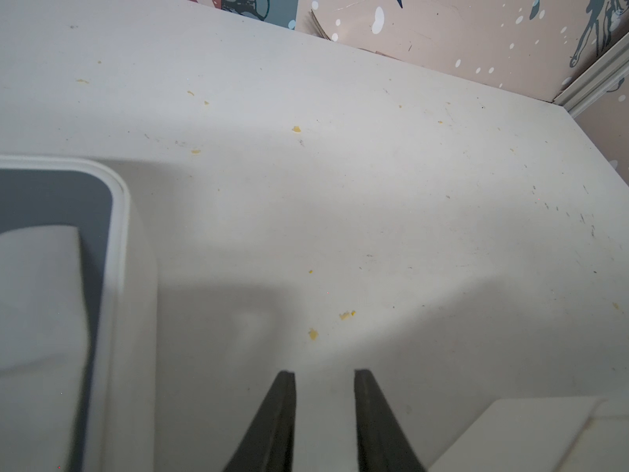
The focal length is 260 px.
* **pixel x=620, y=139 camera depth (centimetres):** 46
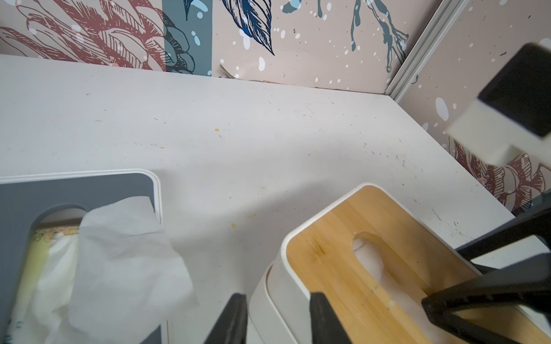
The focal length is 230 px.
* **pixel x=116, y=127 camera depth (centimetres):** 31
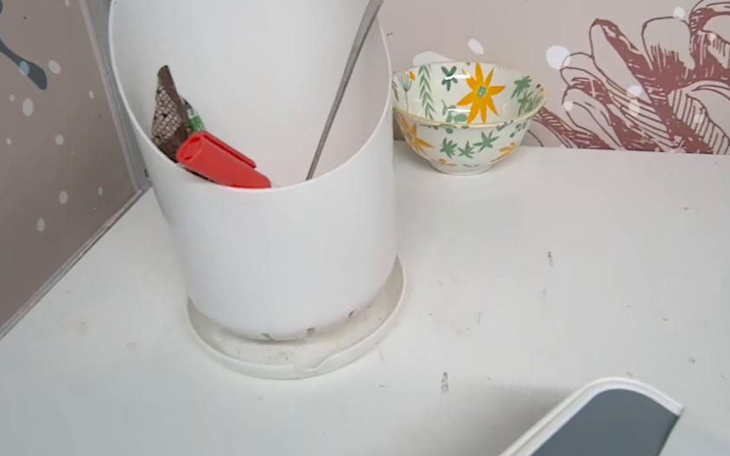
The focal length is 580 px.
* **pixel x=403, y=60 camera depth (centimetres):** 50
